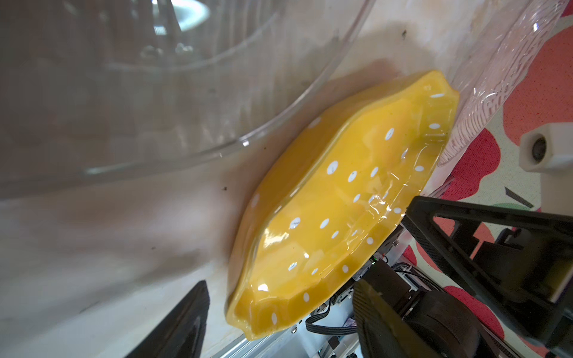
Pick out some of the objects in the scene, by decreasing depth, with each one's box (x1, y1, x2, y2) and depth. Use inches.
- clear glass bowl: [438, 0, 568, 166]; 8.1 in
- clear glass bowl: [0, 0, 374, 198]; 1.9 in

